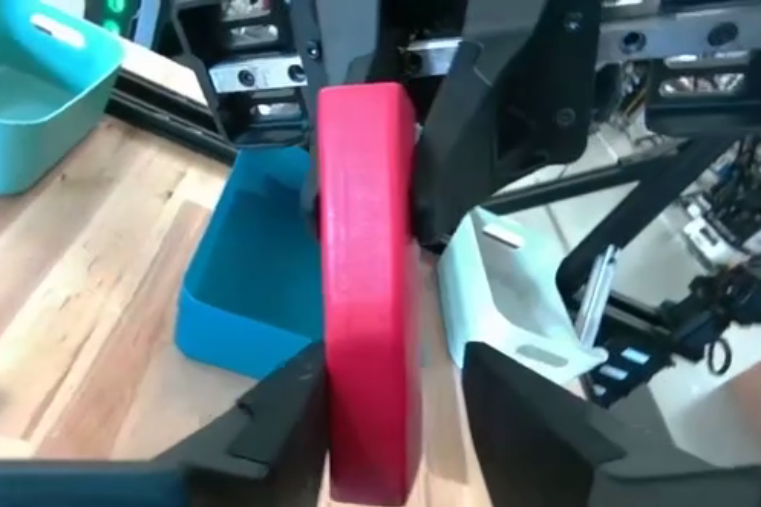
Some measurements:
What left-right and up-down translation of the end effector aligns it with the red block located at (366, 123), leaving depth alone? Reply in plain English. The offset is 0.9 cm left and 5.1 cm up.
Depth to the red block located at (366, 123), please. Reply in plain English. It's 9.2 cm away.
